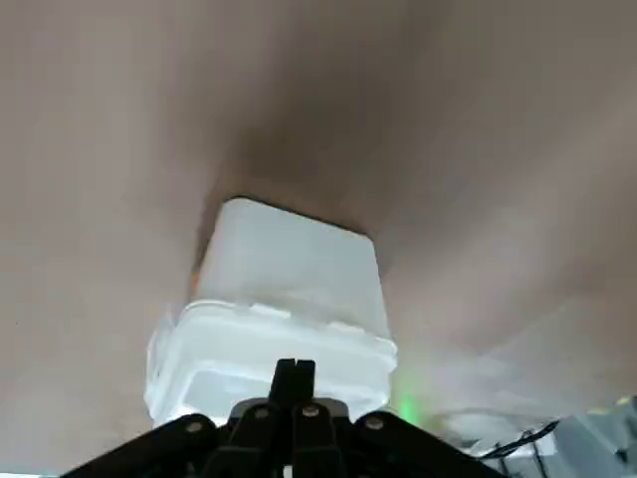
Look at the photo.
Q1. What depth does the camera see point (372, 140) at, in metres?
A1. 0.260 metres

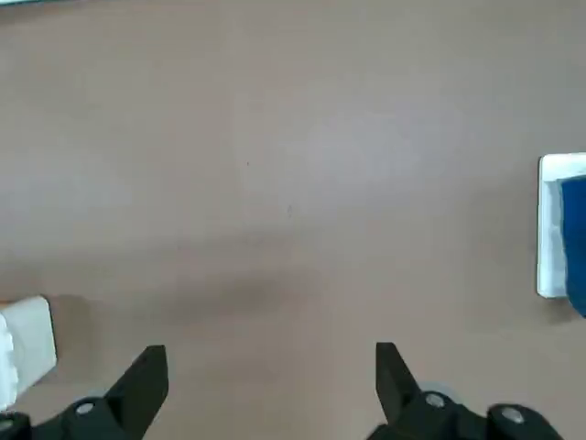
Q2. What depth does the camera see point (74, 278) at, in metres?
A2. 0.618 metres

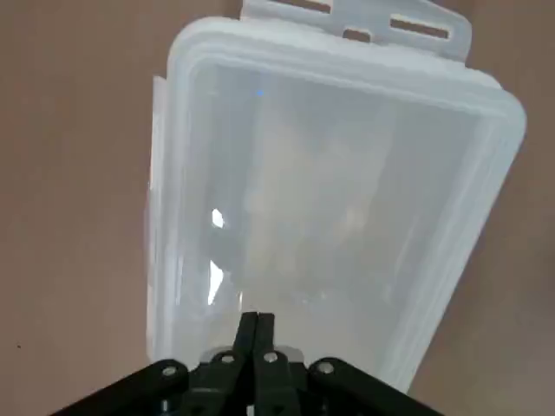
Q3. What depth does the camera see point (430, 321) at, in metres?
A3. 0.203 metres

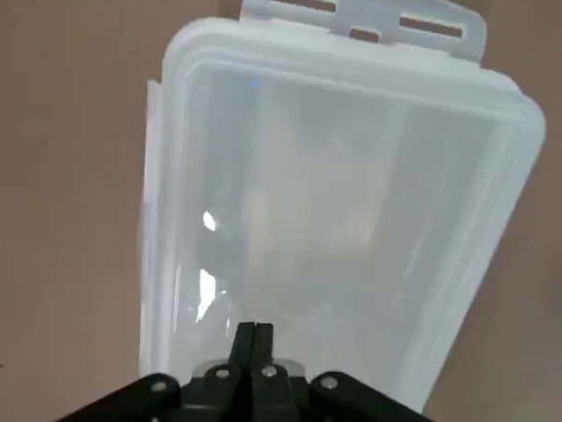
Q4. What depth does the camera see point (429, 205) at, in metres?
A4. 0.251 metres

